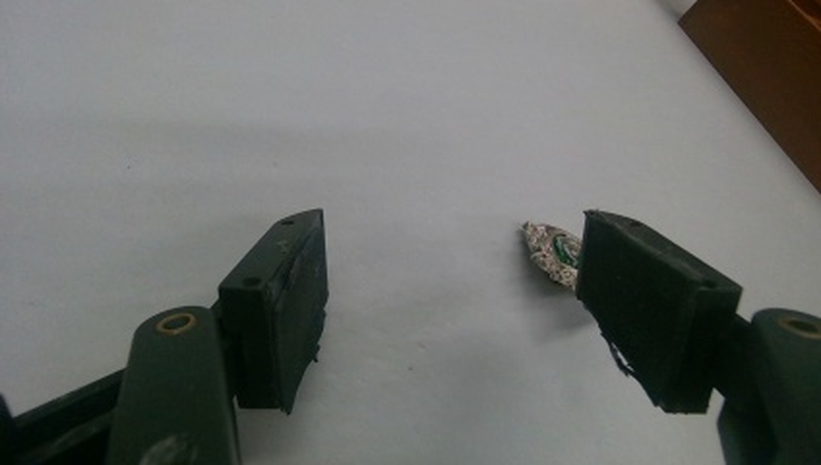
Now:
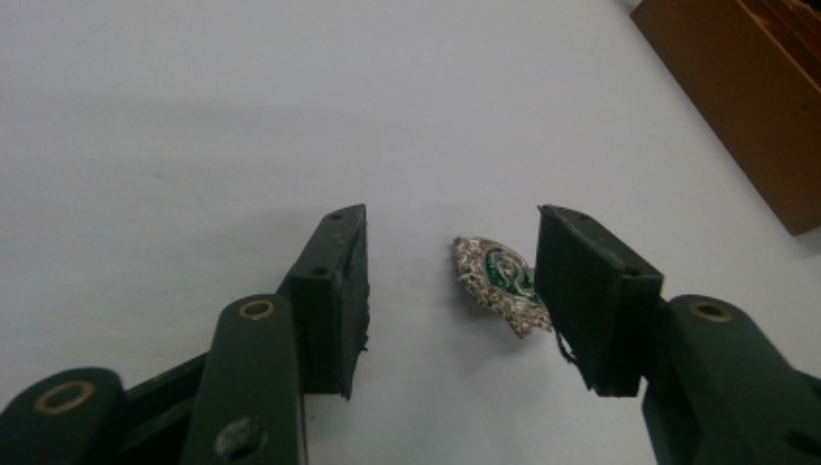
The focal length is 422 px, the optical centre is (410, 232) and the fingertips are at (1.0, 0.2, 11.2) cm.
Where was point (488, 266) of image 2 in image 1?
[557, 247]
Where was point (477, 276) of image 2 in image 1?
[547, 254]
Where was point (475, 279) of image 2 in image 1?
[546, 257]
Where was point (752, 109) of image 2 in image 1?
[810, 109]
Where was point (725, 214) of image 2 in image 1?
[782, 212]
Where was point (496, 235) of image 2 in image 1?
[559, 223]
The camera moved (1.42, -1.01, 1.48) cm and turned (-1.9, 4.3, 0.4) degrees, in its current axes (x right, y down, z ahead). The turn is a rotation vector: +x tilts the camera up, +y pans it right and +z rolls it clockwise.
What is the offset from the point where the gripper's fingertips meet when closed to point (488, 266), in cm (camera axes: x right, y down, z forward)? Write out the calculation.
Match in image 1: (557, 247)
Lens distortion: small
With the camera's turn undone = (557, 247) rotated by (1.9, -4.3, -0.4) degrees = (522, 232)
Shift in x = 522 - 488 = 34 px
Pixels from centre = 522 - 410 = 112 px
Depth = (focal length · move right - pixels from centre · move ahead) / shift = (422 · 1.42 - 112 · 1.48) / 34 = (599.24 - 165.76) / 34 = 433.48 / 34 = 12.7 cm
Right of the camera = (x - centre x) · depth / focal length = (488 - 410) · 12.7 / 422 = 2.3 cm
Down from the camera = (y - centre y) · depth / focal length = (266 - 232) · 12.7 / 422 = 1.0 cm
Offset = (right, down, depth) - fingertips = (2.3, 1.0, 12.7) - (1.0, 0.2, 11.2) = (1.3, 0.8, 1.5) cm
Between the fingers? maybe
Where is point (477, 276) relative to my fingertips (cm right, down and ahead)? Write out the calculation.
Match in image 1: (547, 254)
Lens distortion: small
With the camera's turn undone = (547, 254) rotated by (1.9, -4.3, -0.4) degrees = (513, 239)
Shift in y = 239 - 276 = -37 px
Pixels from centre = 239 - 232 = 7 px
Depth = (focal length · move down - pixels from centre · move ahead) / shift = (422 · (-1.01) - 7 · 1.48) / (-37) = (-426.22 - 10.36) / (-37) = -436.58 / (-37) = 11.8 cm
Right of the camera = (x - centre x) · depth / focal length = (477 - 410) · 11.8 / 422 = 1.9 cm
Down from the camera = (y - centre y) · depth / focal length = (276 - 232) · 11.8 / 422 = 1.2 cm
Offset = (right, down, depth) - fingertips = (1.9, 1.2, 11.8) - (1.0, 0.2, 11.2) = (0.9, 1.0, 0.6) cm
Between the fingers? maybe
